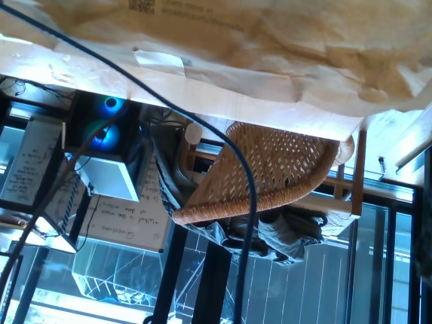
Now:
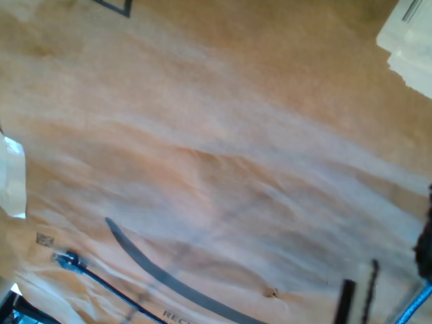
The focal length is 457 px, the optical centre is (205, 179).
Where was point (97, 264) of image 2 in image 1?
out of view
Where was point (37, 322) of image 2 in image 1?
[90, 158]
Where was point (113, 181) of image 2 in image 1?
out of view
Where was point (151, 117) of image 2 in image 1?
out of view
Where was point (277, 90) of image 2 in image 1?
out of view
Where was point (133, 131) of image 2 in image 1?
out of view
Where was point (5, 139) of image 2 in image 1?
out of view
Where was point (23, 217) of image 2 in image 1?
out of view
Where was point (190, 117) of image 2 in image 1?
out of view
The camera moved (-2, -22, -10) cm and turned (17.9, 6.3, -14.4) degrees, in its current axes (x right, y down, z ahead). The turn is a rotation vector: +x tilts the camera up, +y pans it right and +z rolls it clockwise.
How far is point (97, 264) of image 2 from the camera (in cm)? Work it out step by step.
In image 1: out of view, so can't triangulate
Depth ≈ 46.9 cm
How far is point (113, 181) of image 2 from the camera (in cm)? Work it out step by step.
In image 1: out of view, so can't triangulate
Depth ≈ 35.7 cm
